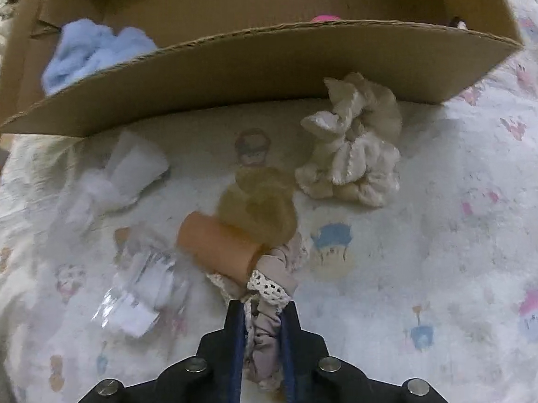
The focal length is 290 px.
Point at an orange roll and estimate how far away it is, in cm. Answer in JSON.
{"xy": [218, 249], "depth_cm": 12.9}
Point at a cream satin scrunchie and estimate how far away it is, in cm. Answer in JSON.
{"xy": [351, 148], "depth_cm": 10.9}
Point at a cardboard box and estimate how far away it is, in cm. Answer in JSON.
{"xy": [265, 69], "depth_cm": 10.8}
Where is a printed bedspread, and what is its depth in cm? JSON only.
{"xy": [475, 242], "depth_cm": 10.4}
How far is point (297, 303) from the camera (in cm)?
13.1
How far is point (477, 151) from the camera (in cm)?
11.2
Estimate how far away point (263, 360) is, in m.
0.109
